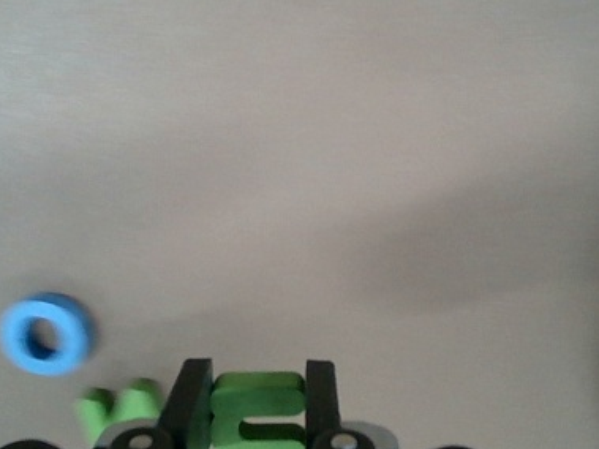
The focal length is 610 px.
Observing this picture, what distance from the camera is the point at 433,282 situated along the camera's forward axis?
233 mm

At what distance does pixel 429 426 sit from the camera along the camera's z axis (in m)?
0.252

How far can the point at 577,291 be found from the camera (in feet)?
0.757

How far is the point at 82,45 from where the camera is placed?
212 millimetres

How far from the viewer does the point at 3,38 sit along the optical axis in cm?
21.2

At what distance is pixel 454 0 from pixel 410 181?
0.209 feet

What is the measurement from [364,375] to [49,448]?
14.9cm

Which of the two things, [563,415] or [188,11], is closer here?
[188,11]

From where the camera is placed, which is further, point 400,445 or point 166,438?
point 400,445

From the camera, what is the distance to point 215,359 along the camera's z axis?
0.247 meters

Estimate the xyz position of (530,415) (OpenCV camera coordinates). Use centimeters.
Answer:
(9.1, 7.5, 24.8)

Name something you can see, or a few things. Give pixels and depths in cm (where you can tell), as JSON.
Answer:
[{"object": "blue ring", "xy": [46, 335]}, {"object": "green letter", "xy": [258, 394], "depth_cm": 15.4}]

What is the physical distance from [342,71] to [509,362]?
0.424ft

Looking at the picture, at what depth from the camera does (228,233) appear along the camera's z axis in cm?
23.1

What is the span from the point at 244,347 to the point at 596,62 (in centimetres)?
16.6

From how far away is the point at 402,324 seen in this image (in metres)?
0.239

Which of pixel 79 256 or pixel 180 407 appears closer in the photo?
pixel 180 407

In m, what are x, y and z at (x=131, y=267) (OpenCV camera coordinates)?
(-0.065, 0.017, 0.237)
